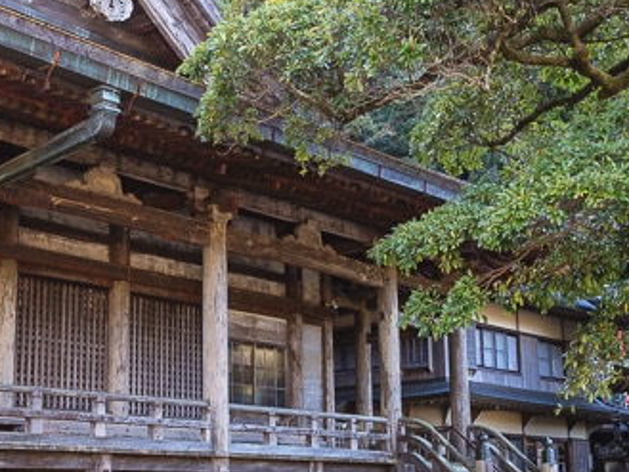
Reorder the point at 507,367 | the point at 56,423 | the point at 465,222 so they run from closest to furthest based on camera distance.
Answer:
the point at 465,222 → the point at 56,423 → the point at 507,367

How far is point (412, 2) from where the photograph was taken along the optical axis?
7618 mm

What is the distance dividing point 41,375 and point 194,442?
7.25ft

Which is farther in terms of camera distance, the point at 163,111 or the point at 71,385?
the point at 71,385

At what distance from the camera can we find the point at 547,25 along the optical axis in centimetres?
888

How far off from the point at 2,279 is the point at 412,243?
20.4 ft

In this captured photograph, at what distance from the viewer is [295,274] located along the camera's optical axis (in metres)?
17.0

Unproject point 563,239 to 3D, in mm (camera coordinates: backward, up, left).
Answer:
(-7890, -35, -1928)

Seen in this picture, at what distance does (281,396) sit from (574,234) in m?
9.82

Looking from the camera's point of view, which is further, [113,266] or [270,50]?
[113,266]

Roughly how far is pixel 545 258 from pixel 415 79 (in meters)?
1.89

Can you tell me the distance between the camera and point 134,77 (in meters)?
10.1

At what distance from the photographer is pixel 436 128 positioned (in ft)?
32.5

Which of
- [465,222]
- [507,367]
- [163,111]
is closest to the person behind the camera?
[465,222]

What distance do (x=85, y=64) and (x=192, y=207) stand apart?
3.79 metres

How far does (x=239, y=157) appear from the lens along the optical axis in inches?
497

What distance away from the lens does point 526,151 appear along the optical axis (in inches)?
411

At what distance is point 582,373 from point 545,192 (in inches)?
74.6

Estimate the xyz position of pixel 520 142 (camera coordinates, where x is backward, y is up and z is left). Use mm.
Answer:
(-10662, 976, -2158)

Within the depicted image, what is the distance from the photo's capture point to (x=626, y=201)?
277 inches

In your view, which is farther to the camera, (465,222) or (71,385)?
(71,385)

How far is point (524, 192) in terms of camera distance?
7.48 meters

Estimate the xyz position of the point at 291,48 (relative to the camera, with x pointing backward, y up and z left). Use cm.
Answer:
(-907, 168, 21)
